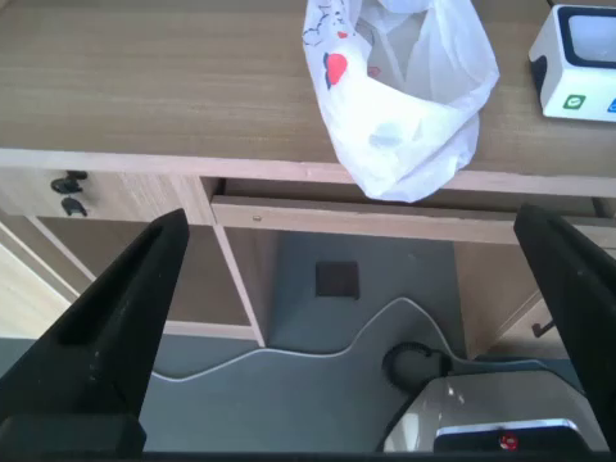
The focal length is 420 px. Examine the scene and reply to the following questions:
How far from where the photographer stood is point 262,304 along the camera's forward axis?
92.6 cm

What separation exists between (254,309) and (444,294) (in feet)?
1.699

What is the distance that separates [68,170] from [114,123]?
7.0 centimetres

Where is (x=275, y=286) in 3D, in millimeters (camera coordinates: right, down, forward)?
(-87, 150, 1107)

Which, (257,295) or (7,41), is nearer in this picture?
(7,41)

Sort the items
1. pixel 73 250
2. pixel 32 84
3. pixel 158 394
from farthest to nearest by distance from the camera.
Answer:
pixel 158 394, pixel 73 250, pixel 32 84

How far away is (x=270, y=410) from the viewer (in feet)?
3.110

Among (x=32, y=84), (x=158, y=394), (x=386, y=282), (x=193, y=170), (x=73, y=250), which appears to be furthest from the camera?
(x=386, y=282)

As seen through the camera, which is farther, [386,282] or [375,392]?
[386,282]

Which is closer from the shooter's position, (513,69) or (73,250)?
(513,69)

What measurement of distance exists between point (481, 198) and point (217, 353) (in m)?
0.751

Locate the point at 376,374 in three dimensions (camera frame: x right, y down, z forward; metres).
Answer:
(0.161, 0.339, 0.984)

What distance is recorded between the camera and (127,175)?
481 millimetres

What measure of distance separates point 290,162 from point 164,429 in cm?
78.4

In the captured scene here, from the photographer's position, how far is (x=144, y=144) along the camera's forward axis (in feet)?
1.442

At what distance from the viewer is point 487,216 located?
20.06 inches

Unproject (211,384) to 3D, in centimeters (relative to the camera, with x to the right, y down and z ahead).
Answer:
(-22.9, 36.3, 98.4)

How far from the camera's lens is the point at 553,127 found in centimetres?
45.3

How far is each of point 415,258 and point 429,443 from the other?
20.58 inches

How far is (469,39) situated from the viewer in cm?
47.9

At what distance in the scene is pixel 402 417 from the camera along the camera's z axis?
830 mm

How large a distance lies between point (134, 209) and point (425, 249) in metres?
0.836

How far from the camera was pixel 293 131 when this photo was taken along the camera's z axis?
44.9 cm
